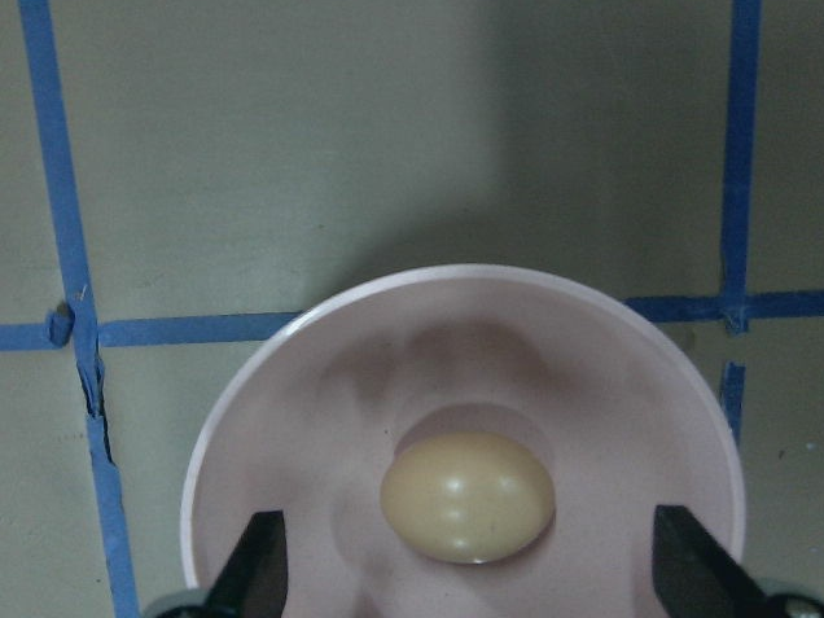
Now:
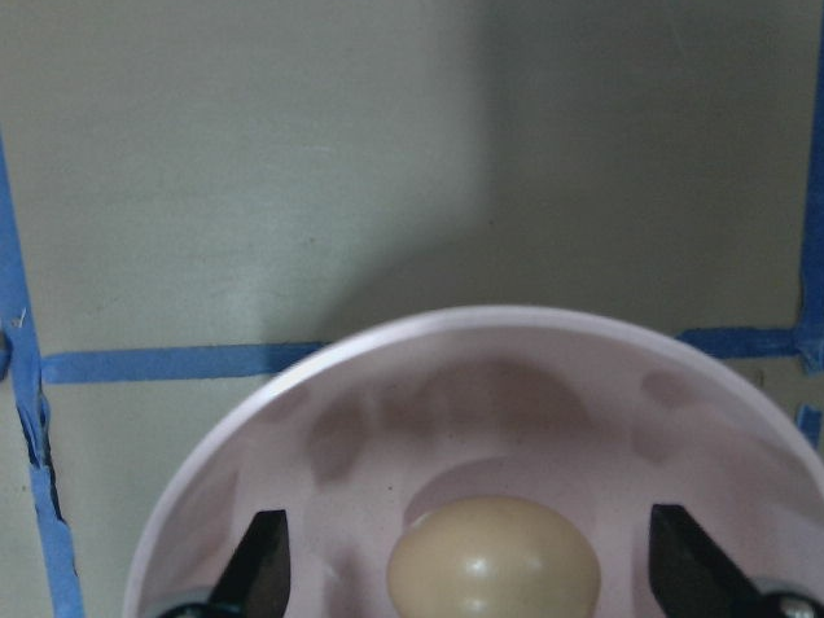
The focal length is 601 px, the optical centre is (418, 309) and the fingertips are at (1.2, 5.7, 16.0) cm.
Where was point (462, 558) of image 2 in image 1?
[442, 478]
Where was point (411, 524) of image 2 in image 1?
[400, 453]
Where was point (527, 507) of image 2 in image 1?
[498, 439]
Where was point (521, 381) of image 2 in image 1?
[492, 338]
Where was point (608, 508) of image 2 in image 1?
[565, 447]
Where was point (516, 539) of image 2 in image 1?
[486, 464]
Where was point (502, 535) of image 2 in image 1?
[474, 461]
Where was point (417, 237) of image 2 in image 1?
[407, 223]
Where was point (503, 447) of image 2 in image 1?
[478, 394]
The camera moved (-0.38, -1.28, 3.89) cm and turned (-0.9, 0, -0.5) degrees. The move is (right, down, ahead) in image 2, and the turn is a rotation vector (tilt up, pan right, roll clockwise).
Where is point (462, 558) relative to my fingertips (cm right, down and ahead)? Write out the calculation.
In image 1: (442, 478)
Lens distortion: small
Corrected for the turn = (442, 478) rotated by (0.9, 0, 0.5) degrees = (440, 468)
Shift in y = 468 - 558 = -90 px
Pixels from centre = 468 - 309 = 159 px
Depth = (focal length * move down - pixels from centre * move ahead) / shift = (601 * (-1.28) - 159 * 3.89) / (-90) = (-769.28 - 618.51) / (-90) = -1387.79 / (-90) = 15.4 cm
Right of the camera = (x - centre x) * depth / focal length = (462 - 418) * 15.4 / 601 = 1.1 cm
Down from the camera = (y - centre y) * depth / focal length = (558 - 309) * 15.4 / 601 = 6.4 cm
Offset = (right, down, depth) - fingertips = (1.1, 6.4, 15.4) - (1.2, 5.7, 16.0) = (-0.1, 0.7, -0.6) cm
If I closed now, would that point be between the fingertips? yes
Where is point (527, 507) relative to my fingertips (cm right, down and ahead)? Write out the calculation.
In image 1: (498, 439)
Lens distortion: small
Corrected for the turn = (498, 439) rotated by (0.9, 0, 0.5) degrees = (497, 430)
Shift in y = 430 - 507 = -77 px
Pixels from centre = 430 - 309 = 121 px
Depth = (focal length * move down - pixels from centre * move ahead) / shift = (601 * (-1.28) - 121 * 3.89) / (-77) = (-769.28 - 470.69) / (-77) = -1239.97 / (-77) = 16.1 cm
Right of the camera = (x - centre x) * depth / focal length = (527 - 418) * 16.1 / 601 = 2.9 cm
Down from the camera = (y - centre y) * depth / focal length = (507 - 309) * 16.1 / 601 = 5.3 cm
Offset = (right, down, depth) - fingertips = (2.9, 5.3, 16.1) - (1.2, 5.7, 16.0) = (1.7, -0.4, 0.1) cm
If I closed now, would that point be between the fingertips? yes
